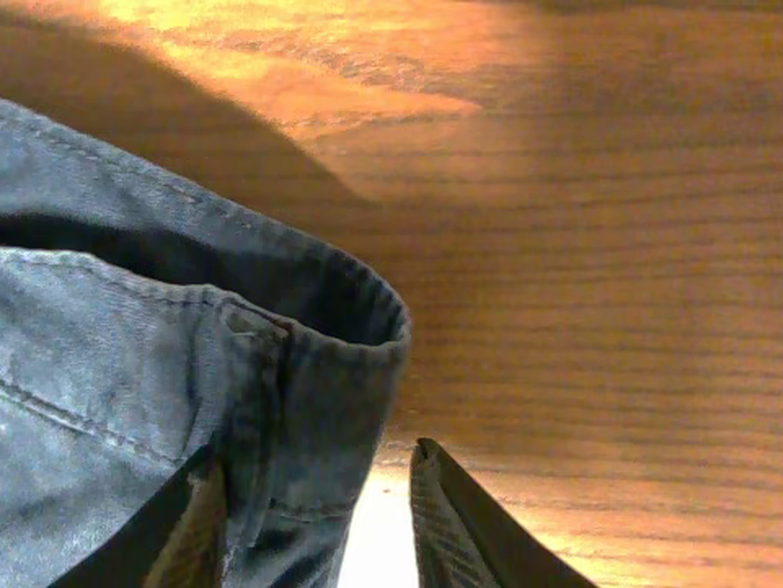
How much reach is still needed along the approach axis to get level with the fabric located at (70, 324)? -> 3.6 cm
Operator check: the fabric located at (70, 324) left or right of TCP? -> left
